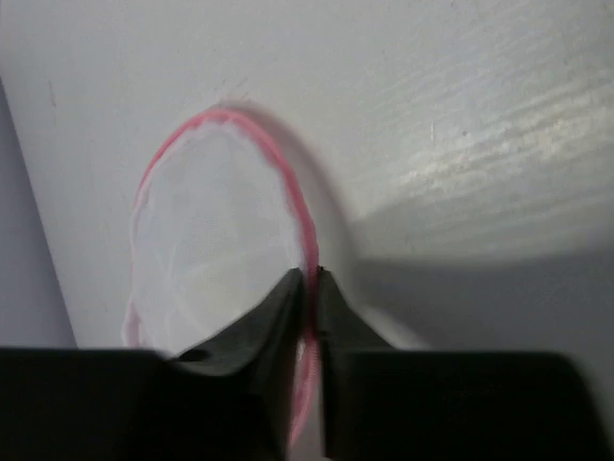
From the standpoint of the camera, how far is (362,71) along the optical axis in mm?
130

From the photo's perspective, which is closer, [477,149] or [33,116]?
[477,149]

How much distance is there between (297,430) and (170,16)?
0.707ft

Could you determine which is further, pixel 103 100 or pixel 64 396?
pixel 103 100

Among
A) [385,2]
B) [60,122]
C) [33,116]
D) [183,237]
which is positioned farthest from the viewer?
[33,116]

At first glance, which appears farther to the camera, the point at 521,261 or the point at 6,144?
the point at 6,144

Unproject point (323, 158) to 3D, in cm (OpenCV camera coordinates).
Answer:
(0.6, -2.6, 15.1)

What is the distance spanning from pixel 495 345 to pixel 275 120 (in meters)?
0.11

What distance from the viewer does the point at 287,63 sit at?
155 millimetres

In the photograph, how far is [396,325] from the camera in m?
0.14

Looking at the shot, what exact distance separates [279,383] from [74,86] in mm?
374

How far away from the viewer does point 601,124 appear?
0.09m

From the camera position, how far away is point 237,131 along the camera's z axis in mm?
184

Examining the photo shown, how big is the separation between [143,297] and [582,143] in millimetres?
291

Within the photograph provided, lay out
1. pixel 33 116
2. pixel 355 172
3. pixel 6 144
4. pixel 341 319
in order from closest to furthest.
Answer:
pixel 341 319
pixel 355 172
pixel 33 116
pixel 6 144

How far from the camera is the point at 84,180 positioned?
0.40 m

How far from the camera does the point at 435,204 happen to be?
0.393 ft

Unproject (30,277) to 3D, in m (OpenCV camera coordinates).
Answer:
(-0.406, 0.069, 0.624)

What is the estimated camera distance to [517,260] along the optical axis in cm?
10.5

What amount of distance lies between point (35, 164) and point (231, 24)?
1.690 feet

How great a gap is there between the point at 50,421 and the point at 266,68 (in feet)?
0.51

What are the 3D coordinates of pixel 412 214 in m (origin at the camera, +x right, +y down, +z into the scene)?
(0.032, -0.005, 0.126)

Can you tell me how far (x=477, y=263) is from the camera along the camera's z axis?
0.11 m
